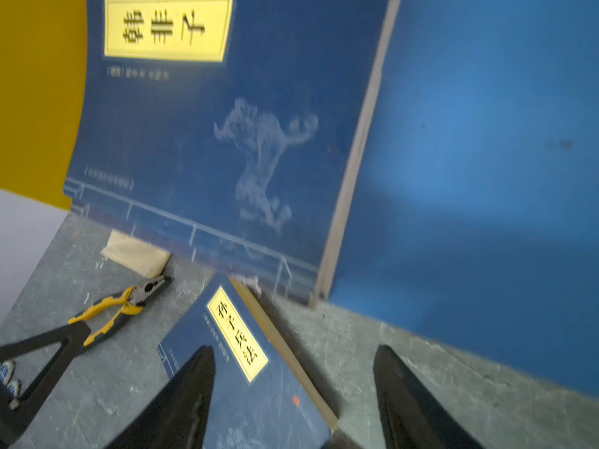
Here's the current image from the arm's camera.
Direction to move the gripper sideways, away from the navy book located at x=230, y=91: right.
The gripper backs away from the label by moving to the right.
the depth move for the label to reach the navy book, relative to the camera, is closer
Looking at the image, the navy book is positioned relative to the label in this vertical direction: up.
